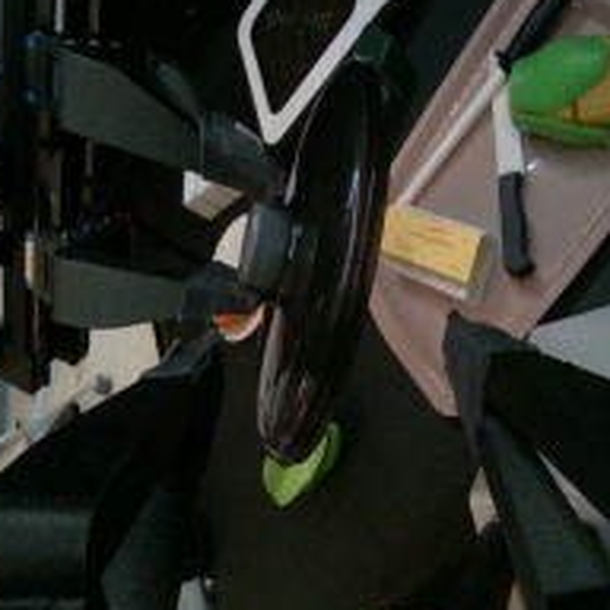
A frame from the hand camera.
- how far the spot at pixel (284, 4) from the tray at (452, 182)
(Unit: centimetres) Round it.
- 25cm
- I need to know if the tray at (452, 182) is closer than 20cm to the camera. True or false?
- False
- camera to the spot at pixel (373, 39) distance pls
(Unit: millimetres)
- 392mm
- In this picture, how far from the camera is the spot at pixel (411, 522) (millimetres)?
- 333mm
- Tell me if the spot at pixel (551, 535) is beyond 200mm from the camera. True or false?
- False
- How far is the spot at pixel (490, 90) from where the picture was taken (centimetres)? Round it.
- 34cm
